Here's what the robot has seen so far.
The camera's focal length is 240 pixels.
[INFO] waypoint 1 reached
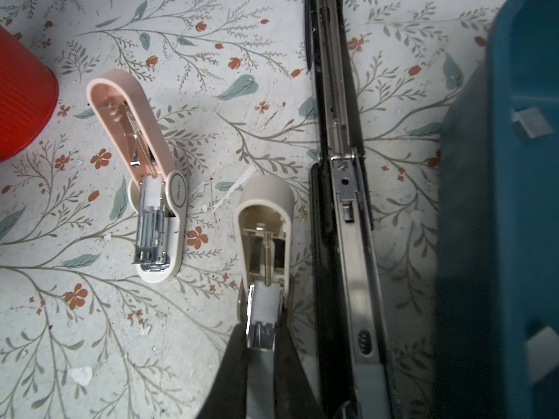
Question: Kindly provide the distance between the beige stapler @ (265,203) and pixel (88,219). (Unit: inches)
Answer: approximately 6.1 inches

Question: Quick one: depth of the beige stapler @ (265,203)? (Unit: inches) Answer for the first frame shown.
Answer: approximately 3.4 inches

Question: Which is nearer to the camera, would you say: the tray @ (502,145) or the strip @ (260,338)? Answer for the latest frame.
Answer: the tray

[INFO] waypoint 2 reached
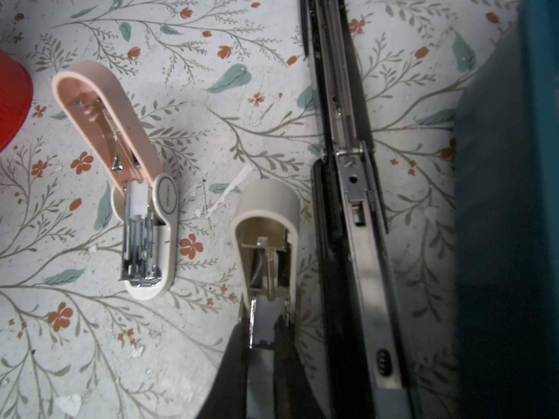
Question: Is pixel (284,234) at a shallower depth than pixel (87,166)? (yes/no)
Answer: yes

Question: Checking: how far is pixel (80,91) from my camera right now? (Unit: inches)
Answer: approximately 3.6 inches

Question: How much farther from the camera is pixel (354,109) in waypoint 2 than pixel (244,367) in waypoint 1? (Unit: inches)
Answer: 2.0 inches

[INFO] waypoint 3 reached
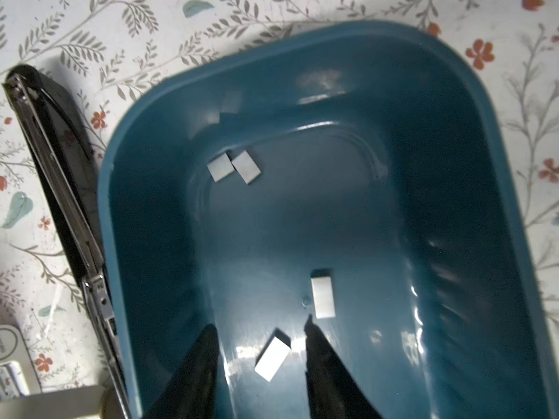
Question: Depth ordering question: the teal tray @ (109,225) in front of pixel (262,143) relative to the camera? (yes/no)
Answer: yes

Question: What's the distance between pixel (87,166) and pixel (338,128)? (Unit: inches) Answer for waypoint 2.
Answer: approximately 6.8 inches

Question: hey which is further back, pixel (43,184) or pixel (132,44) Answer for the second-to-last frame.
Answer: pixel (132,44)

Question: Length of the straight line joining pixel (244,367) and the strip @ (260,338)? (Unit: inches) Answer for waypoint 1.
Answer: approximately 1.4 inches

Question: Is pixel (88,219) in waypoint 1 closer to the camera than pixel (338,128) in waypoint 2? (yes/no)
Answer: no

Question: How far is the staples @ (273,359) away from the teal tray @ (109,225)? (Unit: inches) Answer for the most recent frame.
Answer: approximately 4.9 inches

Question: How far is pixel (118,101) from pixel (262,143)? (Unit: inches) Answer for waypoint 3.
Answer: approximately 4.5 inches

